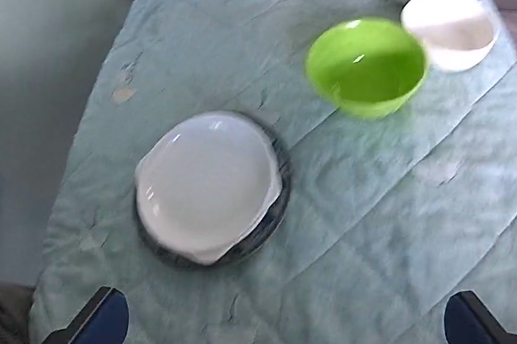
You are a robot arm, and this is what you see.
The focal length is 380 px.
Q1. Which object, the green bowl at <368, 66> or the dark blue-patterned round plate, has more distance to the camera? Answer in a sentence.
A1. Of the green bowl at <368, 66> and the dark blue-patterned round plate, the more distant from the viewpoint is the green bowl.

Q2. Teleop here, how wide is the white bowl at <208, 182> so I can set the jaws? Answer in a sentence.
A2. Width-wise, the white bowl at <208, 182> comes in at 5.8 inches.

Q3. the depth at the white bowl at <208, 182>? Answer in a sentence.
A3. The white bowl at <208, 182> lies at roughly 14.7 inches from the camera.

